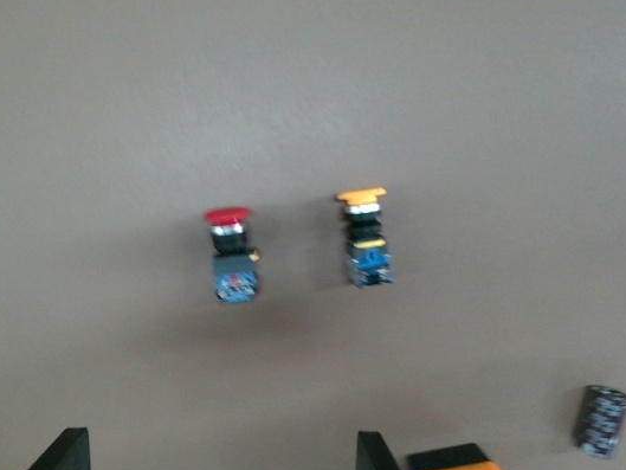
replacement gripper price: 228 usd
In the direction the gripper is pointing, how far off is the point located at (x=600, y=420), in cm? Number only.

24.3

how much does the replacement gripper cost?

228 usd

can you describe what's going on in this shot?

A few small, colorful objects with dark and blue parts are spread out on a plain grey surface. Two sit near the middle and another dark patterned one is at the right edge. Dark gripper-like parts poke in along the bottom, along with a black and orange item that's partly cut off.

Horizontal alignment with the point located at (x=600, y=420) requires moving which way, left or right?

right

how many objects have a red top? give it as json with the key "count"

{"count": 1}

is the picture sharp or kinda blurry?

It's a bit soft and blurry, so the fine details on the objects are hard to make out.

